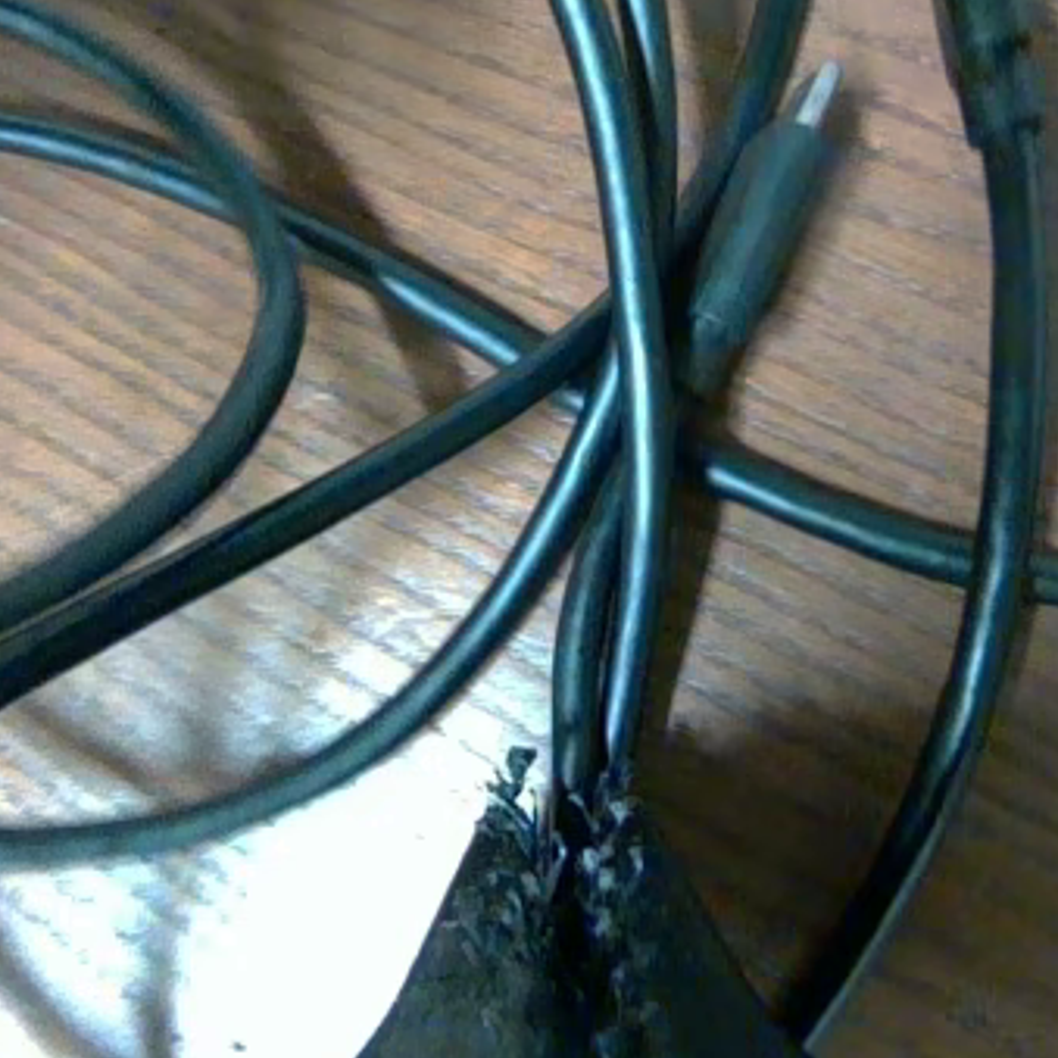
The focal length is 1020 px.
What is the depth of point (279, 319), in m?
0.110
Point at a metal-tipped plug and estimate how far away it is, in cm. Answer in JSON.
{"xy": [778, 170], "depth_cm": 10.0}
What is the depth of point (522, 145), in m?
0.110
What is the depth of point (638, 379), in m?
0.095
